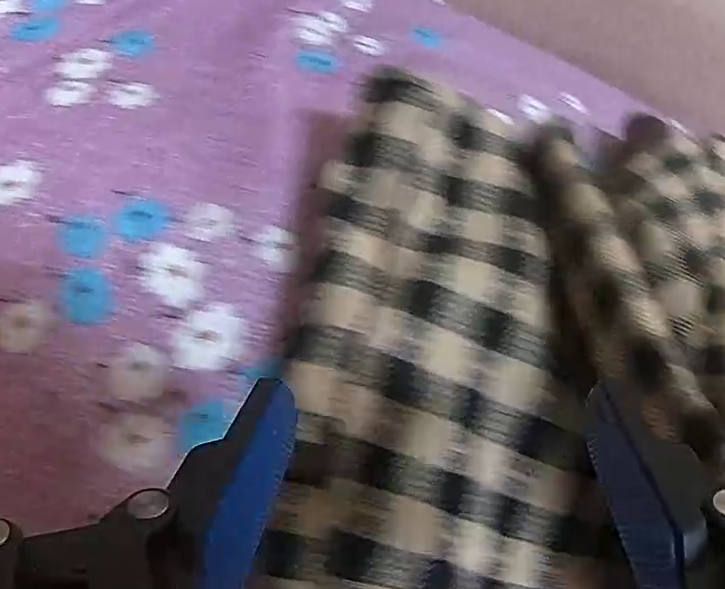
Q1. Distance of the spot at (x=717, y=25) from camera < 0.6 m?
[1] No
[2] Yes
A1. [2] Yes

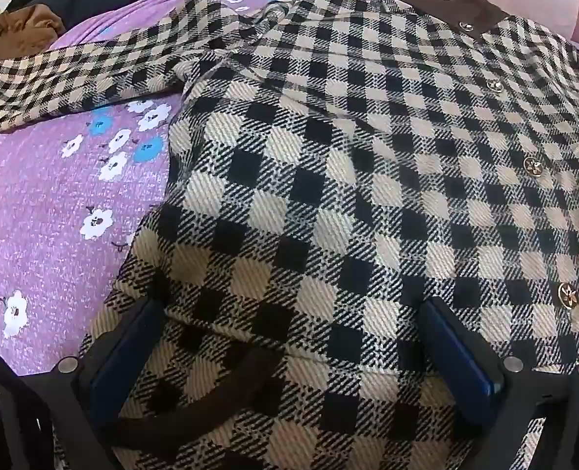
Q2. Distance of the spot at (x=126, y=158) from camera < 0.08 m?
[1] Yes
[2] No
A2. [2] No

